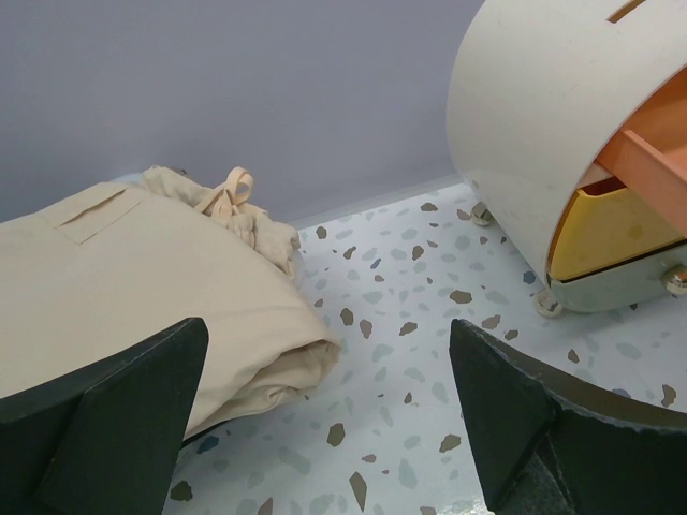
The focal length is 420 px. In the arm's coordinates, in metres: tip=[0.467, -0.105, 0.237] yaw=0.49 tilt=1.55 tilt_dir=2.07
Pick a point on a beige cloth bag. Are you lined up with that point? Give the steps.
Beige cloth bag: pixel (120, 262)
Where the gripper would land if lowered straight down: (384, 483)
Offset right in the image ~ -0.175 m
Offset up in the image ~ 0.122 m
Image right, in the arm's axes = (cos(yaw), sin(yaw)) = (cos(0.49), sin(0.49)) = (0.882, 0.471)
Image up, in the arm's axes = (-sin(yaw), cos(yaw)) = (-0.471, 0.882)
Move = offset right * image right + offset up * image up = -0.175 * (0.882, 0.471) + 0.122 * (-0.471, 0.882) = (-0.212, 0.025) m
Target = tip + move = (0.467, -0.105) + (-0.212, 0.025) = (0.255, -0.080) m
Length of the move = sqrt((-0.212)**2 + 0.025**2) = 0.213 m
Lined up (within 0.02 m)? 0.213 >= 0.02, so no
